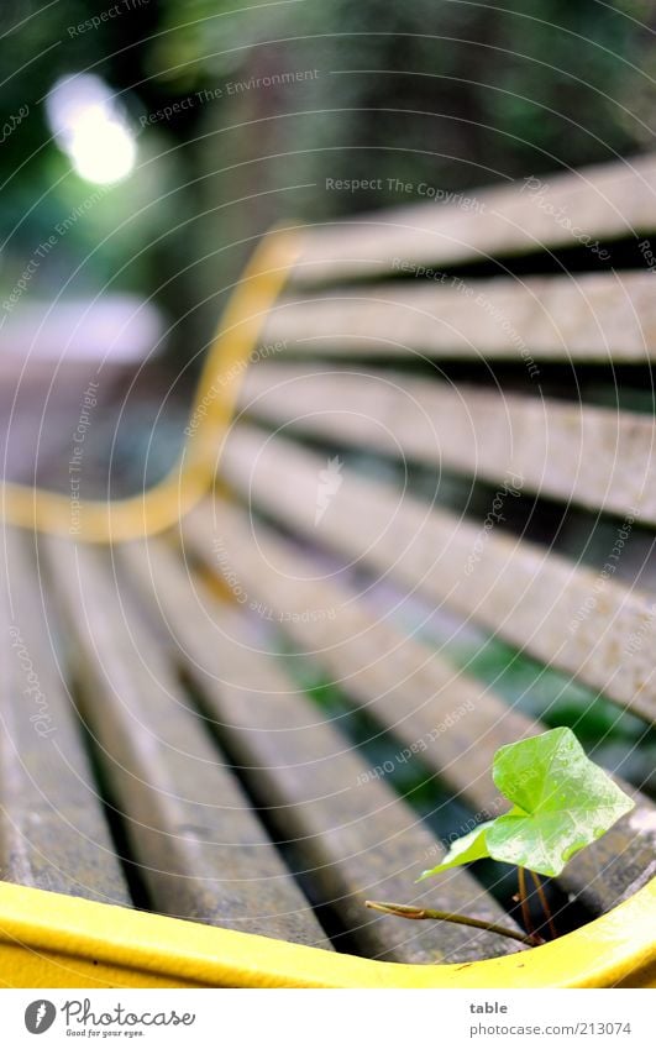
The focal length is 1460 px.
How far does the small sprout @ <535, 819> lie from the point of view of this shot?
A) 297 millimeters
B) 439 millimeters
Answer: B)
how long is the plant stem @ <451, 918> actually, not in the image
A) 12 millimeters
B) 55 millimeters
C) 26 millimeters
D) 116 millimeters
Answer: B)
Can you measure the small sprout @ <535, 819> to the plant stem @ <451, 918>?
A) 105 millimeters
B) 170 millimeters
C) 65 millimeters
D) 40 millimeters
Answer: D)
